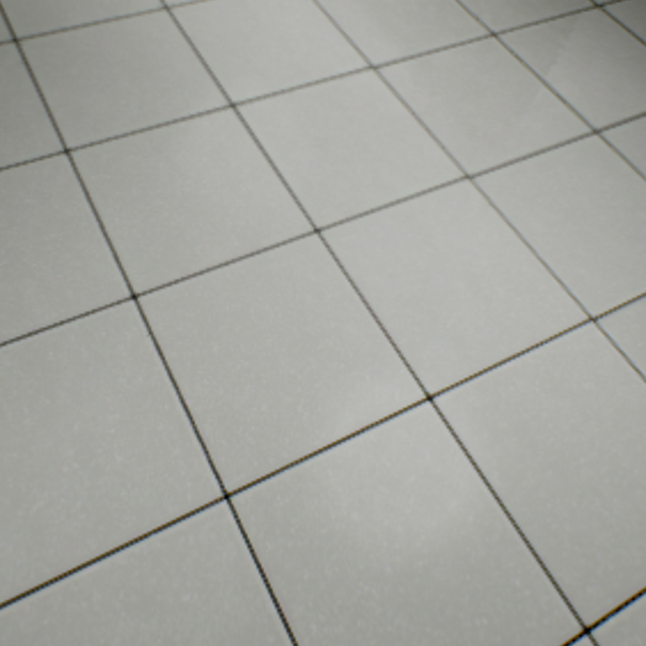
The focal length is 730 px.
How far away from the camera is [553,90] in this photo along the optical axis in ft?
7.71

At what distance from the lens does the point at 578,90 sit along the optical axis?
2.37 m

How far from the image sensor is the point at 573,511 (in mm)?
1650

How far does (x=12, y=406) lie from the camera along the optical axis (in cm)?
152

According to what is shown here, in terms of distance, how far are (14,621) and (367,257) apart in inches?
42.8

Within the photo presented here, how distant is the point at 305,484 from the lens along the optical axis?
156 cm

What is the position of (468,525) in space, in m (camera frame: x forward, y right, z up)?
(1.59, 0.28, -0.38)

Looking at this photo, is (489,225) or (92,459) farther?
(489,225)

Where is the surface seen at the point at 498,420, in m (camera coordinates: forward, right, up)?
(1.72, 0.37, -0.20)

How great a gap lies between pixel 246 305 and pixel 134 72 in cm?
87

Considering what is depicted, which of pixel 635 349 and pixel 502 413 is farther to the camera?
pixel 635 349

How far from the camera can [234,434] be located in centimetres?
159

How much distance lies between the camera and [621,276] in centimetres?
200

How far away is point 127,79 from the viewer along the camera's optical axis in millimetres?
2051

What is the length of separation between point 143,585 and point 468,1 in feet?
7.07

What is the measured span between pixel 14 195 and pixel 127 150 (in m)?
0.32

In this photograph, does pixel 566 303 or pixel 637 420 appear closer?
pixel 637 420

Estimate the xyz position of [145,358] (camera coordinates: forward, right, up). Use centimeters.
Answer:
(163, -40, -7)

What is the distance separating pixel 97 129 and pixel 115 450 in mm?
914

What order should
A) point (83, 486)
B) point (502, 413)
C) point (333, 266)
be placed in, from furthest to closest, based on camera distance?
point (333, 266) > point (502, 413) > point (83, 486)

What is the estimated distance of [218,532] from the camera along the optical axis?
4.87ft

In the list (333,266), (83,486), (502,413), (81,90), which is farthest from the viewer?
(81,90)

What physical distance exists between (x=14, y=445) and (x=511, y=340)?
3.74 feet
